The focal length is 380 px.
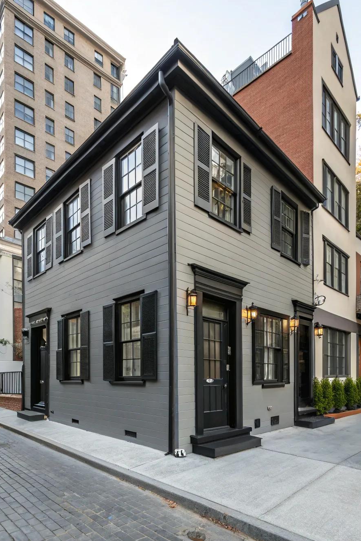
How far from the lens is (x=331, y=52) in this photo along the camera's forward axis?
1460 centimetres

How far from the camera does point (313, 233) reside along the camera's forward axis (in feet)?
39.9

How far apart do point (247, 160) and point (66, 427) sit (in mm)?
7747

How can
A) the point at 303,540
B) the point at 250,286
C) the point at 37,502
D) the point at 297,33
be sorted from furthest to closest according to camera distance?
the point at 297,33
the point at 250,286
the point at 37,502
the point at 303,540

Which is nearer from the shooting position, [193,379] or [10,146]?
[193,379]

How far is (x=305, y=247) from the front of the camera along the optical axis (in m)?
11.5

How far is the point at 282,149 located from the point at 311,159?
1.34 metres

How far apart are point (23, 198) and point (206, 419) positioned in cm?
2495

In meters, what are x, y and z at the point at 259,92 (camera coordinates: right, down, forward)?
(3.11, -6.98, 14.97)

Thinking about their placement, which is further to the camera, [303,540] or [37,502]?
[37,502]

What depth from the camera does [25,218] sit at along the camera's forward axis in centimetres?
1302

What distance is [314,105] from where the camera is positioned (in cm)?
1276

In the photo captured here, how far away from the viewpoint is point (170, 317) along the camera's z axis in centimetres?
642

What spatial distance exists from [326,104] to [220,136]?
26.6 ft

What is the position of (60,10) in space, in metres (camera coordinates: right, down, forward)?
(-10.20, -22.08, 31.80)

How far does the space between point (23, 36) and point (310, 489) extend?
35.0m

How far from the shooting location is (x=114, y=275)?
321 inches

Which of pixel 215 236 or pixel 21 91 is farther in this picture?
pixel 21 91

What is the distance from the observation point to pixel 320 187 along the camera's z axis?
42.2 ft

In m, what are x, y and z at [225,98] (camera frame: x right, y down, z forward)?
(0.91, -3.47, 7.66)

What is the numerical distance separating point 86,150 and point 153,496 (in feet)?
24.5

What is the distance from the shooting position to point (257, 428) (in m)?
8.42

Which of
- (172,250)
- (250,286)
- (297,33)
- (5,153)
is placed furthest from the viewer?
(5,153)
